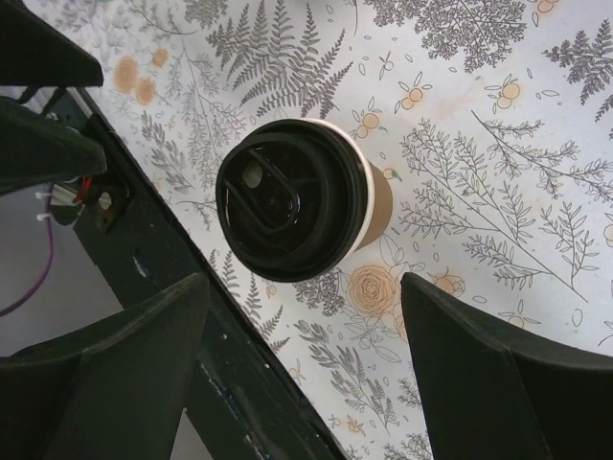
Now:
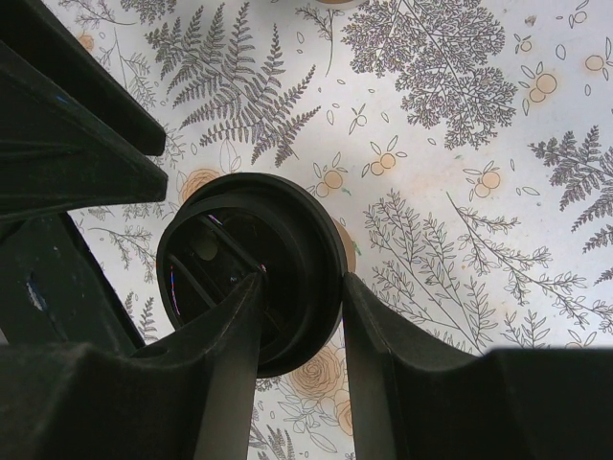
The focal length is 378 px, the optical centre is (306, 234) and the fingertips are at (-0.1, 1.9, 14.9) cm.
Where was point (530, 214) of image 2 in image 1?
[552, 114]
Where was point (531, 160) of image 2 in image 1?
[547, 65]
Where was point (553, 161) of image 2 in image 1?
[568, 61]
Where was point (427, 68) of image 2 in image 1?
[441, 8]
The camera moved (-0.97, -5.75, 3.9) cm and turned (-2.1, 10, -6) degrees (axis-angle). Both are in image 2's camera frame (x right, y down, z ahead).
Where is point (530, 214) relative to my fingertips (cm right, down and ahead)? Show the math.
Same point in image 1: (552, 114)
Lens distortion: small
With the camera's turn undone = (552, 114) rotated by (2.1, -10, 6) degrees = (479, 132)
Parallax in y = 132 - 214 = -82 px
Pixels from centre = 132 - 234 = -102 px
Depth = (focal length · move down - pixels from centre · move ahead) / parallax = (378 · (-5.75) - (-102) · 3.9) / (-82) = (-2173.5 - (-397.8)) / (-82) = -1775.7 / (-82) = 21.7 cm
Right of the camera = (x - centre x) · depth / focal length = (530 - 306) · 21.7 / 378 = 12.9 cm
Down from the camera = (y - centre y) · depth / focal length = (214 - 234) · 21.7 / 378 = -1.1 cm
From the fingertips = (right, down, depth) - fingertips = (12.9, -1.1, 21.7) - (-0.1, 1.9, 14.9) = (13.0, -3.0, 6.8) cm
Between the fingers? no
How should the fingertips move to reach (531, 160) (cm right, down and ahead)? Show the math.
Same point in image 1: (547, 65)
Lens distortion: small
With the camera's turn undone = (547, 65) rotated by (2.1, -10, 6) degrees = (481, 86)
Parallax in y = 86 - 160 = -74 px
Pixels from centre = 86 - 234 = -148 px
Depth = (focal length · move down - pixels from centre · move ahead) / parallax = (378 · (-5.75) - (-148) · 3.9) / (-74) = (-2173.5 - (-577.2)) / (-74) = -1596.3 / (-74) = 21.6 cm
Right of the camera = (x - centre x) · depth / focal length = (531 - 306) · 21.6 / 378 = 12.9 cm
Down from the camera = (y - centre y) · depth / focal length = (160 - 234) · 21.6 / 378 = -4.2 cm
From the fingertips = (right, down, depth) - fingertips = (12.9, -4.2, 21.6) - (-0.1, 1.9, 14.9) = (13.0, -6.1, 6.7) cm
Between the fingers? no
